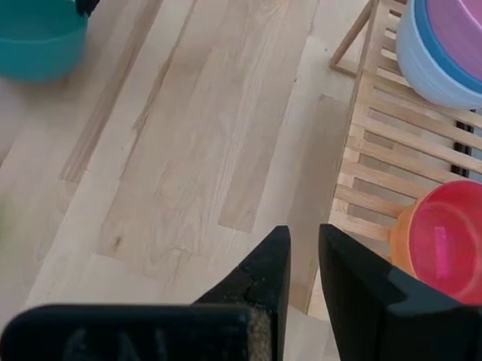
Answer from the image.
Input: To grab the white bowl at pixel (x=420, y=71), should the gripper move toward the left or right side of the image?
Output: right
Input: Would panning the wrist camera slightly left bring the yellow bowl at pixel (x=403, y=237) nearer the image centre?
Output: no
